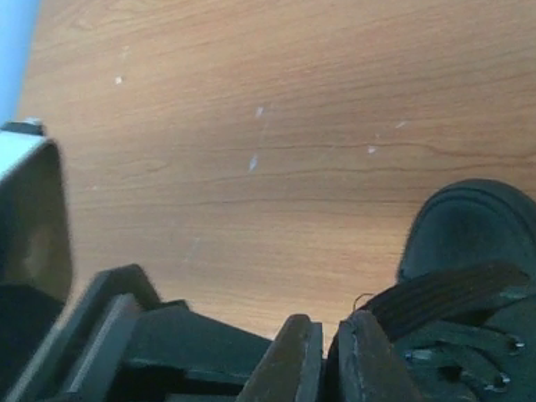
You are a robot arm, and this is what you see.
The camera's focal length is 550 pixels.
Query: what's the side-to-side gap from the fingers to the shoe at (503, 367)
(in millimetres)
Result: Should be 73 mm right.
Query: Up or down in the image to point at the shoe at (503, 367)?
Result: Go down.
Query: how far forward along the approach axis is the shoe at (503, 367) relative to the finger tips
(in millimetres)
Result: Around 95 mm forward.
